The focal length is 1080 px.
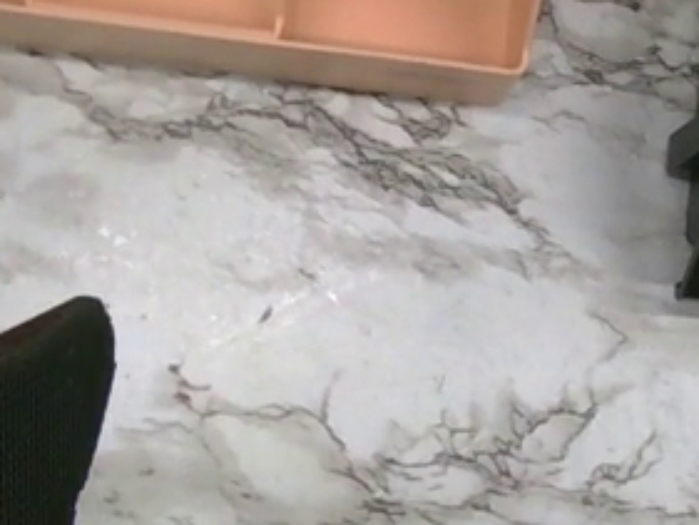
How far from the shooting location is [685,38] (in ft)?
1.307

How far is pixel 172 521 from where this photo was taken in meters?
0.376

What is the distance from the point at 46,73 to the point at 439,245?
152mm

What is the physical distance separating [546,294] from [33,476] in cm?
28.0

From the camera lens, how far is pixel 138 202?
0.388 metres

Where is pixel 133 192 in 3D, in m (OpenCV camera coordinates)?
(-0.074, -0.025, 0.388)

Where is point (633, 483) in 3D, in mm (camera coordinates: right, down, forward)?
(101, 78, 379)

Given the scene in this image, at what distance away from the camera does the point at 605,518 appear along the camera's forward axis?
0.377 meters

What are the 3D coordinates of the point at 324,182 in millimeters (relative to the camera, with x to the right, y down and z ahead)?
(-8, -29, 390)

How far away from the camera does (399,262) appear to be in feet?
1.269

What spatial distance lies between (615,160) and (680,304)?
5.8 centimetres

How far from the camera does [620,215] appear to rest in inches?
15.35

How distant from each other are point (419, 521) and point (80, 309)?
254 mm

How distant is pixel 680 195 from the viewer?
391 millimetres

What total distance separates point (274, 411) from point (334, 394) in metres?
0.021

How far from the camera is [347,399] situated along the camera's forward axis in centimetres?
38.1

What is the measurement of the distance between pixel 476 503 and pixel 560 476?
3.1cm

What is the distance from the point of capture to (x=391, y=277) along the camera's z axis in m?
0.386
